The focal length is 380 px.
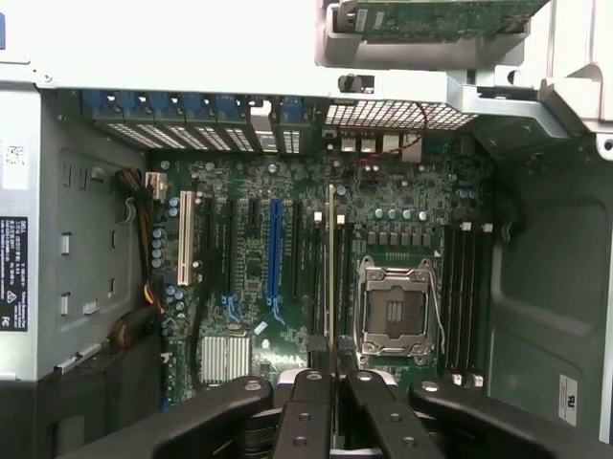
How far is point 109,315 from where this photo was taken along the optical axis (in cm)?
29.4

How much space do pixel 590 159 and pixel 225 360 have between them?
328mm

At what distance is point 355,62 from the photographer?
0.36 meters

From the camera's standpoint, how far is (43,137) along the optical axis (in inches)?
8.26

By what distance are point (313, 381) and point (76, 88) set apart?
0.651 feet

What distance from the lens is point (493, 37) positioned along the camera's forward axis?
33.5 cm

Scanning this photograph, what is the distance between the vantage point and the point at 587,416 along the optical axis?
0.24 m

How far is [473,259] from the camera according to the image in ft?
1.17

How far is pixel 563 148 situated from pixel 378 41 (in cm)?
19.1

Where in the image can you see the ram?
[332, 273]

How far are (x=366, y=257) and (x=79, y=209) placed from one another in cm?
23.7

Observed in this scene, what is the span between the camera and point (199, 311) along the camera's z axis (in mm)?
349

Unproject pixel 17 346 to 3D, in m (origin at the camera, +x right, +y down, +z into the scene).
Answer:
(-0.162, 0.064, 0.210)

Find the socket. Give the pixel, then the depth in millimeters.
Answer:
[395, 310], 357 millimeters

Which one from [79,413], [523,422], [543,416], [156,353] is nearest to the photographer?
[523,422]

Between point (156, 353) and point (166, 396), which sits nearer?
point (156, 353)

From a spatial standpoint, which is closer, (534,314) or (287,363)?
(534,314)

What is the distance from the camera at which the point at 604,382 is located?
22.7cm

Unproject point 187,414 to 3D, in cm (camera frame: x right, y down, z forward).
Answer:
(-2.7, 4.2, 8.6)

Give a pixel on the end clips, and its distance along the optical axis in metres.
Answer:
(340, 218), 0.337 metres
